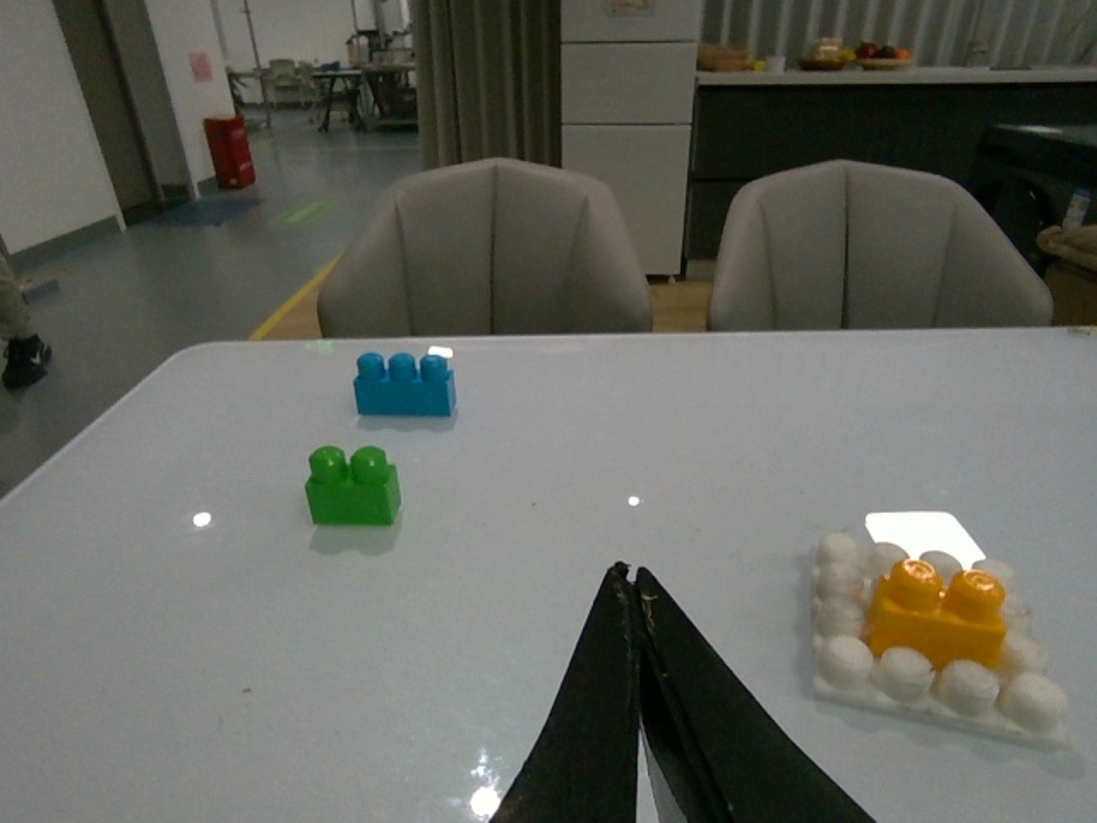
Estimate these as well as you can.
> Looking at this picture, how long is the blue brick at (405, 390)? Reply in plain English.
The maximum extent of the blue brick at (405, 390) is roughly 10.1 centimeters.
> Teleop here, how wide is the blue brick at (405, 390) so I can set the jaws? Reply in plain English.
The blue brick at (405, 390) is approximately 6.1 centimeters in width.
